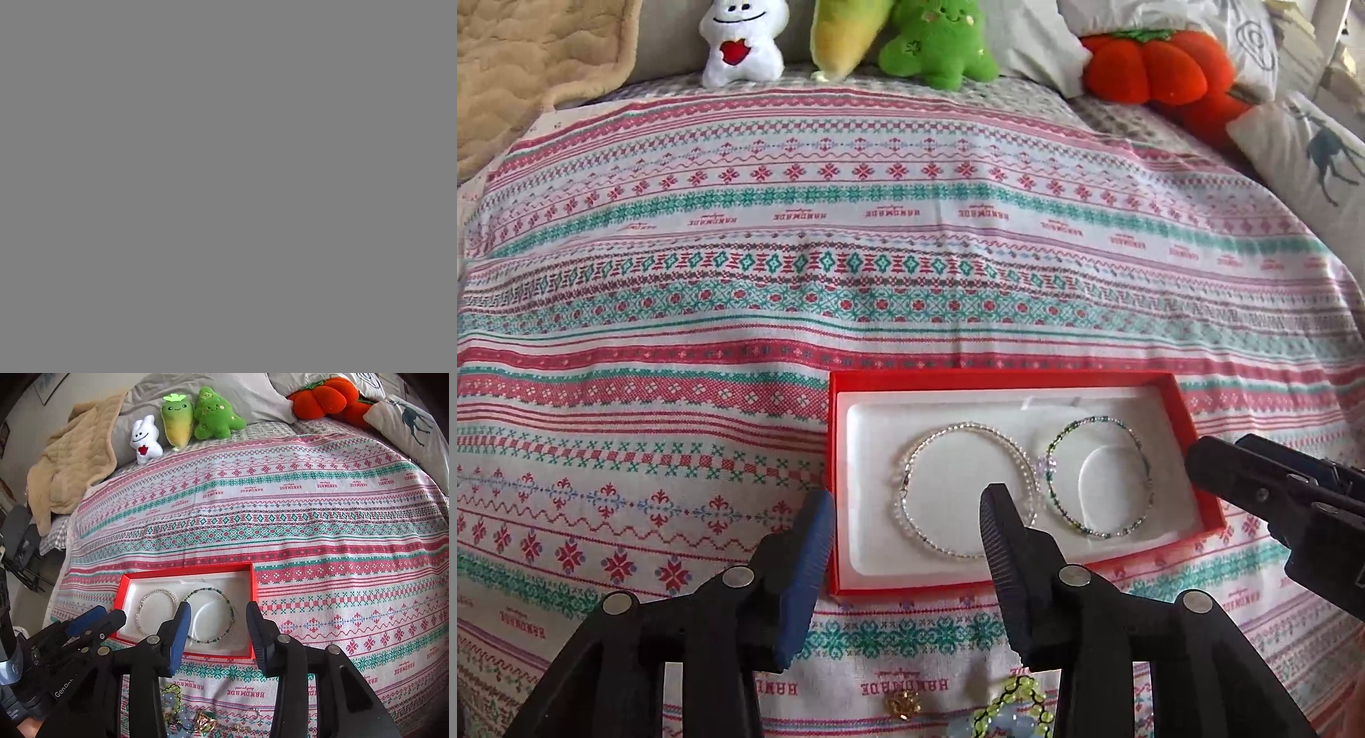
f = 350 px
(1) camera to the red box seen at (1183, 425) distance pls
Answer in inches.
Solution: 7 inches.
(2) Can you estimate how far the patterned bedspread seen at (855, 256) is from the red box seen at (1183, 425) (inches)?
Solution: 9 inches.
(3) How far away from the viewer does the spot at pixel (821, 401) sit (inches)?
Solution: 9 inches.
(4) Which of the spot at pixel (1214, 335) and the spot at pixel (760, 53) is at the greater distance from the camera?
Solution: The spot at pixel (760, 53).
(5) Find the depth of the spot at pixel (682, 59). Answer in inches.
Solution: 17 inches.
